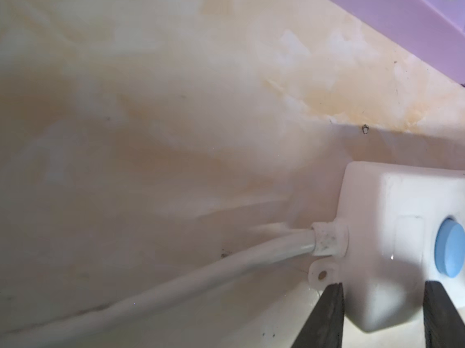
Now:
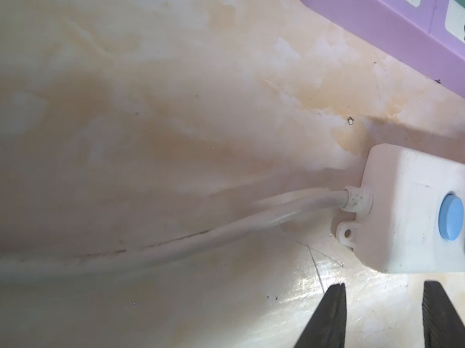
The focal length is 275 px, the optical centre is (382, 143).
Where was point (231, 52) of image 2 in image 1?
[227, 45]
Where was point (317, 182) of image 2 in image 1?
[325, 200]
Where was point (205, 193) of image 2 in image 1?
[192, 215]
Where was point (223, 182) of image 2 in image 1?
[214, 201]
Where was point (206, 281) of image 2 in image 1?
[190, 319]
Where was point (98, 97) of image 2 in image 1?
[57, 97]
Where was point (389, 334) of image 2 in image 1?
out of view
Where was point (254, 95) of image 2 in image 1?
[254, 97]
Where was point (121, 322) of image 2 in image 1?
out of view
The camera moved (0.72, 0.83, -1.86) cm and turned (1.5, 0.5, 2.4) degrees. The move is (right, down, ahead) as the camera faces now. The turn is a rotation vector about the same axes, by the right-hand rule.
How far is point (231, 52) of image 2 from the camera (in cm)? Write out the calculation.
In image 1: (227, 45)
Lens distortion: small, but non-square pixels can throw off triangulation
Estimated depth ≈ 10.9 cm
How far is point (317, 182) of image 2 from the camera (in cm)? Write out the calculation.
In image 1: (325, 200)
Lens distortion: small
Corrected for the turn = (325, 200) rotated by (-1.5, -0.5, -2.4) degrees = (325, 210)
Parallax in y = 210 - 182 = 28 px
Pixels from centre = 210 - 143 = 67 px
Depth = (focal length · move down - pixels from centre · move ahead) / parallax = (275 · 0.83 - 67 · (-1.86)) / 28 = (228.25 - (-124.62)) / 28 = 352.87 / 28 = 12.6 cm
